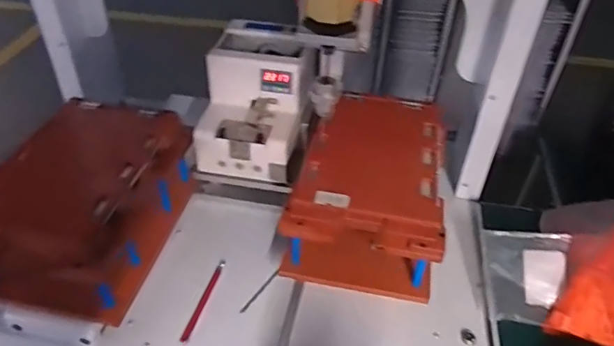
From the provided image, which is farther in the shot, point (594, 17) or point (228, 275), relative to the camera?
point (594, 17)

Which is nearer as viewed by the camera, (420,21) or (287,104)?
(287,104)

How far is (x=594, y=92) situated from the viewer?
1360mm

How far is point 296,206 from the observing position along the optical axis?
0.576 m

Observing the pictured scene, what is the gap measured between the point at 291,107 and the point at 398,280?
0.888 feet

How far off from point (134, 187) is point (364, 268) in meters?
0.301

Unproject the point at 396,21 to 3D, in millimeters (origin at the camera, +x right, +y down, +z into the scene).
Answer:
(248, -420, 1378)

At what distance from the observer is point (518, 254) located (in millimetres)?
660

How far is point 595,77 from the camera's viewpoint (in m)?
1.351

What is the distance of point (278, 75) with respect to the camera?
0.664m

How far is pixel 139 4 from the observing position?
81.9 cm

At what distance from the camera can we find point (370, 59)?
1.465 meters

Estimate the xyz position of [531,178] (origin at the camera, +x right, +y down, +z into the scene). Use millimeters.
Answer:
(617, 14, 1369)

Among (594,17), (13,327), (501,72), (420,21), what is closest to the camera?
(13,327)

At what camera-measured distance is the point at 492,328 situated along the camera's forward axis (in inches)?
24.64

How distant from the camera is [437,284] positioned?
67.9 centimetres

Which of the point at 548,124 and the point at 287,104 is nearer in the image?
the point at 287,104

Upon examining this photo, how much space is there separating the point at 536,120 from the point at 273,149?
3.684 ft

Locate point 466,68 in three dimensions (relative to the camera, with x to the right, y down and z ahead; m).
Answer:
(0.232, -0.152, 0.725)

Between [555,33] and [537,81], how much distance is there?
14.8 cm

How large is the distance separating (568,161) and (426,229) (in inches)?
41.02

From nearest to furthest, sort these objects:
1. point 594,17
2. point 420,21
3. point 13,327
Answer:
1. point 13,327
2. point 420,21
3. point 594,17

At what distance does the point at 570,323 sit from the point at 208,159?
50.0 centimetres
